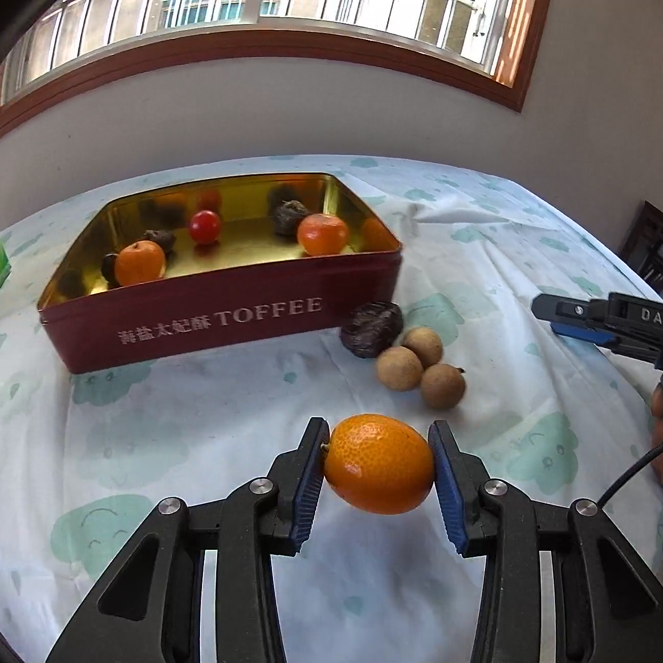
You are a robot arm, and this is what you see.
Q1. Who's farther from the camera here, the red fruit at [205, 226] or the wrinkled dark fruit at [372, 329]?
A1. red fruit

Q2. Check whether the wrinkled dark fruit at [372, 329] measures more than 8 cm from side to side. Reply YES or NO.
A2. NO

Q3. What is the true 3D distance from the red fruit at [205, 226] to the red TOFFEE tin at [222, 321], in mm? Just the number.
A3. 129

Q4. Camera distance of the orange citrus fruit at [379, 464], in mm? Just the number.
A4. 93

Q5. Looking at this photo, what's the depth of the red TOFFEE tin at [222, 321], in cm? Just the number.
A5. 15.7

